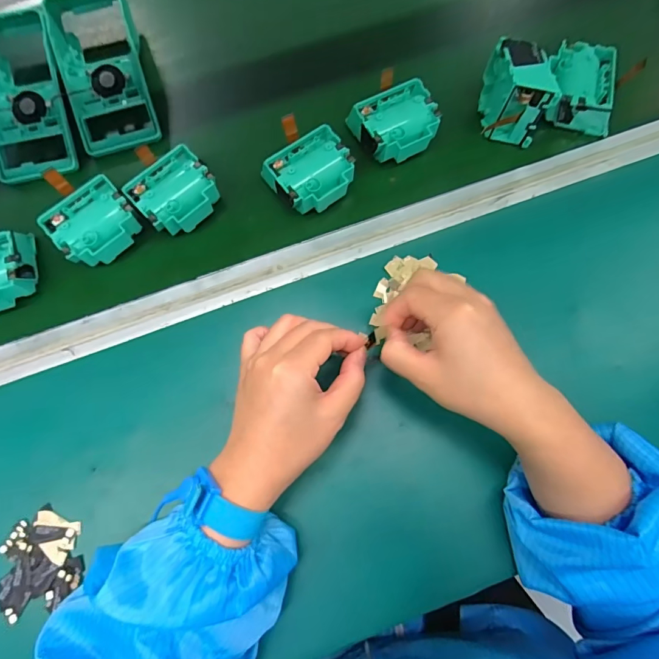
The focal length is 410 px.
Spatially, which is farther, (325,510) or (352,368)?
(325,510)

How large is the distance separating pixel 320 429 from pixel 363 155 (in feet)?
0.972

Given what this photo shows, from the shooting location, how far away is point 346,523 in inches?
14.34

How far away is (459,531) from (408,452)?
0.293ft

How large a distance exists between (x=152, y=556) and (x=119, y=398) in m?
0.153

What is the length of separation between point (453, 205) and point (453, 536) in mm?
317

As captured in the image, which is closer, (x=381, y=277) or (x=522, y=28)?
(x=381, y=277)

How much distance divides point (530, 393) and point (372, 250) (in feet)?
0.650

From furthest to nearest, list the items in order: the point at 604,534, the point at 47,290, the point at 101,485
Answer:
the point at 47,290, the point at 101,485, the point at 604,534

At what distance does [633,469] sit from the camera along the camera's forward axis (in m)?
0.292

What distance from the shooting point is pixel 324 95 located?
0.513 meters

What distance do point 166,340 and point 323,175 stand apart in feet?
0.700

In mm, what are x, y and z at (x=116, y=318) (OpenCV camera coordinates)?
(-201, -10, 391)

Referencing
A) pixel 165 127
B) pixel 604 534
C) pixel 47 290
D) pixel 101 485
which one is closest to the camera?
pixel 604 534

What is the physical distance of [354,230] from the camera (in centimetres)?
40.9

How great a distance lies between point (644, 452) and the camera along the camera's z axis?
284mm

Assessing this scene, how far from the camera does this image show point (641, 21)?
0.463 m

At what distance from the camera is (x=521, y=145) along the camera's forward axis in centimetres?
43.0

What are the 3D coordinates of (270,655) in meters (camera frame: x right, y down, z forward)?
(-0.047, 0.259, 0.329)

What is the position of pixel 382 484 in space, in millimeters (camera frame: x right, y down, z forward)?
(47, 139, 371)

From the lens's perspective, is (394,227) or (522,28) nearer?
(394,227)

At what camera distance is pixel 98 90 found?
44.4 centimetres

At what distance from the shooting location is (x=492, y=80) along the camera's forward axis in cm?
42.0
